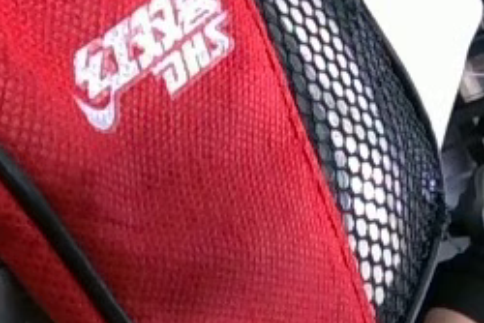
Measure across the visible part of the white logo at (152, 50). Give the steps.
Actual span ≈ 1.4 cm
Opposite edges: (128, 18), (183, 90)
Span in the image = √((183 - 128)² + (90 - 18)²) = 91 px
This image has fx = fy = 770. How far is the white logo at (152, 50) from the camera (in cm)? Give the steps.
Distance from the camera = focal length × actual span / span in the image = 770 × 1.4 / 91 = 11.8 cm
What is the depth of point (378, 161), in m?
0.163
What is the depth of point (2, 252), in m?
0.093
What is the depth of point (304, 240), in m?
0.134
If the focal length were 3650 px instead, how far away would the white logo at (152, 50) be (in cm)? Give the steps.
Distance from the camera = focal length × actual span / span in the image = 3650 × 1.4 / 91 = 56.2 cm
